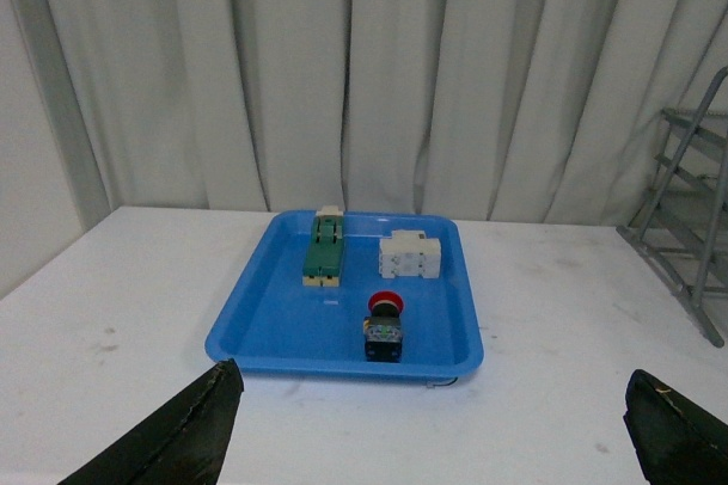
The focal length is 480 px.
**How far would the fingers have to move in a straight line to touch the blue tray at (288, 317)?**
The gap is 45.0cm.

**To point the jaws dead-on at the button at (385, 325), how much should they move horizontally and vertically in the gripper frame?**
To center the button at (385, 325) on the tool axis, the gripper moves 0.5cm left and 22.0cm down.

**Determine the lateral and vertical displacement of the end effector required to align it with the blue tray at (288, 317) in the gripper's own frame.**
It's 11.3cm left and 24.9cm down in the gripper's frame.

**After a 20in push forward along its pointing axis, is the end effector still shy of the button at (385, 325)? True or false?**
False.

